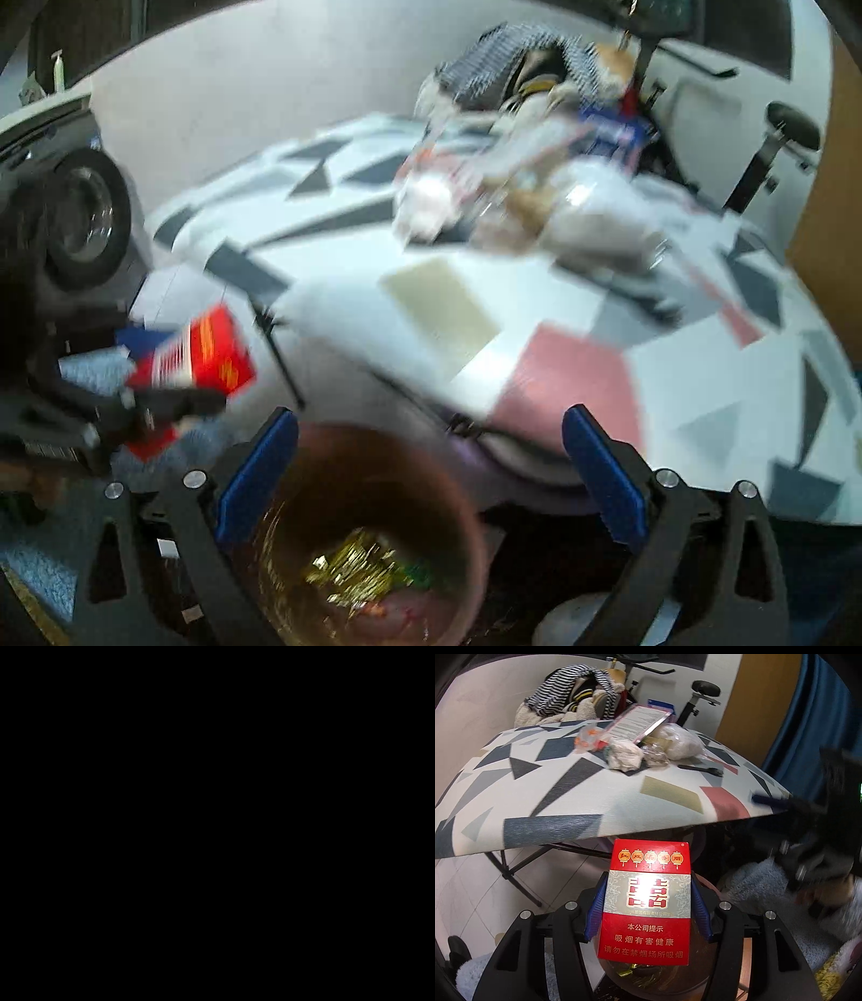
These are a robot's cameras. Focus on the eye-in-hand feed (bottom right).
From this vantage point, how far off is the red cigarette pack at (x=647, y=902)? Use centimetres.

9.5 cm

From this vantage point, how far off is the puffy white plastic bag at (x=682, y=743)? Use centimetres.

26.6 cm

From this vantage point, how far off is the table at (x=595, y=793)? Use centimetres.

19.0 cm

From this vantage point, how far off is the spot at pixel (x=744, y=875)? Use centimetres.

41.9 cm

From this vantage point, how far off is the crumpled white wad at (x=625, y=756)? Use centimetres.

21.8 cm

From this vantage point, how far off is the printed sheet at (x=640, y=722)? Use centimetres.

28.0 cm

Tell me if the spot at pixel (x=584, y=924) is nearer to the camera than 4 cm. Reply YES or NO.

NO

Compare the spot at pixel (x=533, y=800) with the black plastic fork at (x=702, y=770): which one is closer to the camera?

The spot at pixel (x=533, y=800)

